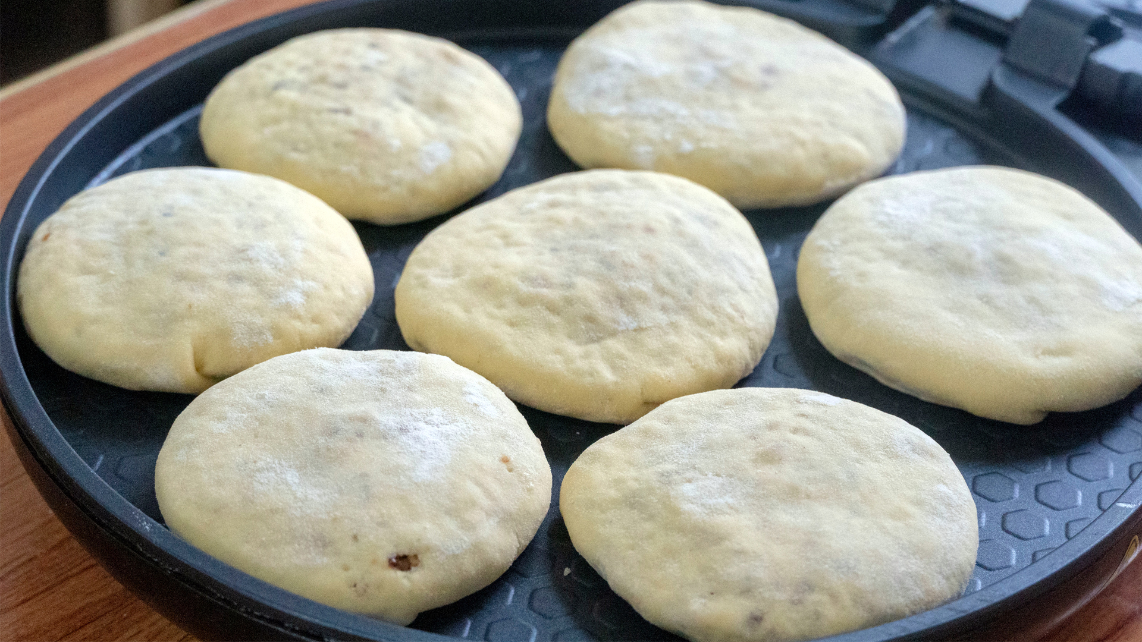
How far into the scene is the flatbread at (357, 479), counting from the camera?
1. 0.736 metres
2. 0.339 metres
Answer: 2.
